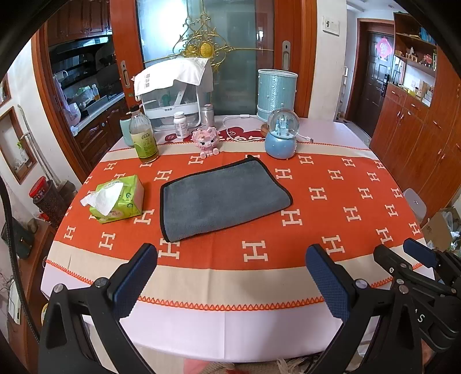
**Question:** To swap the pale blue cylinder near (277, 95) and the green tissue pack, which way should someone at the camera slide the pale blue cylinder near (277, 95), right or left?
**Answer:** left

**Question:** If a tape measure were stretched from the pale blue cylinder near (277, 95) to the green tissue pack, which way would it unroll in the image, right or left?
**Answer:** left

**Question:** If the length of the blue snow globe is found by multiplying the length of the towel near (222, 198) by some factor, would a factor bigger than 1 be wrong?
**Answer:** yes

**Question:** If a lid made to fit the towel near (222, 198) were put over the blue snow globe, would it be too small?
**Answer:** no

